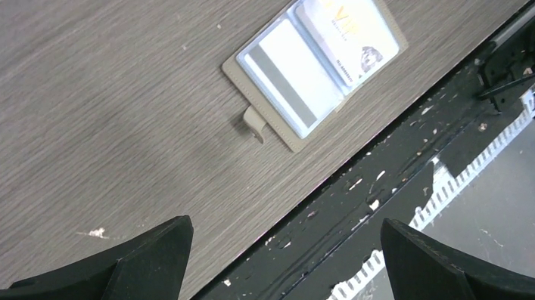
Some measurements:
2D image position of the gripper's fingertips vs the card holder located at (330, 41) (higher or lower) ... lower
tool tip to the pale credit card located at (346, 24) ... 22.2 cm
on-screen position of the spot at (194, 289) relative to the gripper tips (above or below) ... below
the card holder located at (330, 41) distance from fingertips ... 21.0 cm
